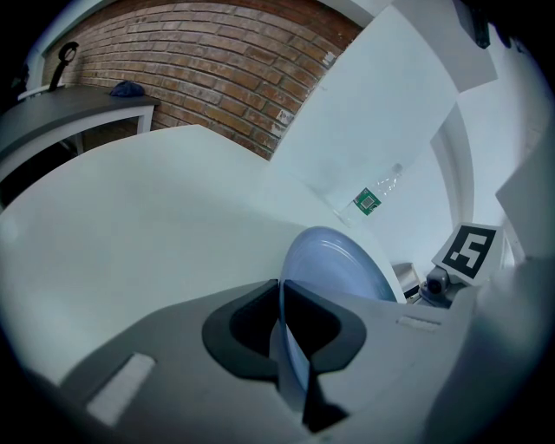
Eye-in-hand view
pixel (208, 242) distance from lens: 12.1 cm
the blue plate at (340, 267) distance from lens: 19.5 cm
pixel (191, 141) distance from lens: 22.6 cm
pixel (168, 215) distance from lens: 11.1 cm
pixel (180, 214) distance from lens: 12.1 cm
